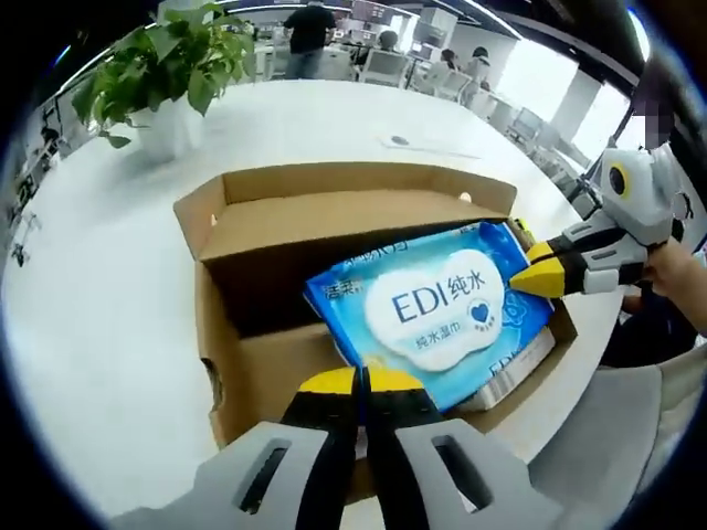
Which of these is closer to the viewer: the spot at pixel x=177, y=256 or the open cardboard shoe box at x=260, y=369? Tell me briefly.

The open cardboard shoe box at x=260, y=369 sits closer.

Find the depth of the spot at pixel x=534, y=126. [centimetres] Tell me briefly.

It's 273.5 centimetres away.

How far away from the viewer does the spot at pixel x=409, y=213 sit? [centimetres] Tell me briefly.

Depth: 20.2 centimetres.

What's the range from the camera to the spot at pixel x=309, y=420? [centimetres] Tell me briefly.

Its depth is about 6.5 centimetres.

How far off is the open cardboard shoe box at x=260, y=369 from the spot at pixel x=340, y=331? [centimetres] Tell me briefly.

Best guess: 10.2 centimetres.

